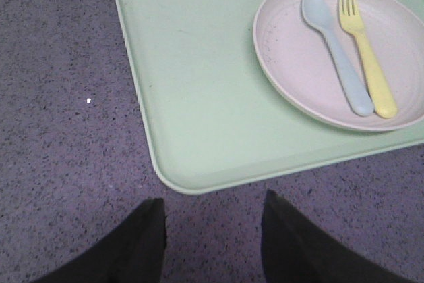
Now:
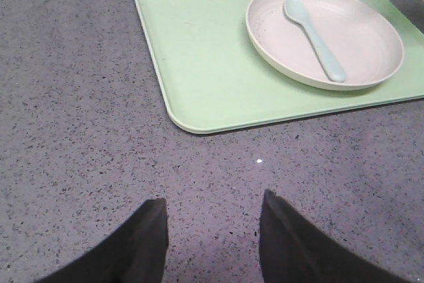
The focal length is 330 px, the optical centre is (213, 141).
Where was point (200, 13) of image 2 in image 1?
[197, 16]
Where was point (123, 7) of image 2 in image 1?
[103, 9]
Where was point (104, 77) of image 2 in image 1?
[77, 113]
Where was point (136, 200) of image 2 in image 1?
out of view
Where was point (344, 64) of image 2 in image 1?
[370, 87]
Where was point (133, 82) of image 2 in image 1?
[113, 119]
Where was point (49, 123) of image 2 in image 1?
[11, 181]
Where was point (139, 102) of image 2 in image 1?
[119, 148]
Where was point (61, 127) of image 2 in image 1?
[25, 187]
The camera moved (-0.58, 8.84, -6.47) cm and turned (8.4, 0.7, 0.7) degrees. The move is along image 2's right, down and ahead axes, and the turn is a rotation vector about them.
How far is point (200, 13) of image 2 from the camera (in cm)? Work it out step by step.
In image 1: (197, 16)
Lens distortion: small
With the camera's turn undone = (197, 16) rotated by (-8.4, -0.7, -0.7) degrees = (193, 69)
Shift in y = 69 - 13 = 56 px
Pixels from centre = 69 - 141 = -72 px
Depth = (focal length · move down - pixels from centre · move ahead) / shift = (330 · 8.84 - (-72) · (-6.47)) / 56 = (2917.2 - 465.84) / 56 = 2451.36 / 56 = 43.8 cm
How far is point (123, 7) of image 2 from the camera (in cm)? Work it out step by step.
In image 1: (103, 9)
Lens distortion: small
With the camera's turn undone = (103, 9) rotated by (-8.4, -0.7, -0.7) degrees = (102, 63)
Shift in y = 63 - 7 = 56 px
Pixels from centre = 63 - 141 = -78 px
Depth = (focal length · move down - pixels from centre · move ahead) / shift = (330 · 8.84 - (-78) · (-6.47)) / 56 = (2917.2 - 504.66) / 56 = 2412.54 / 56 = 43.1 cm
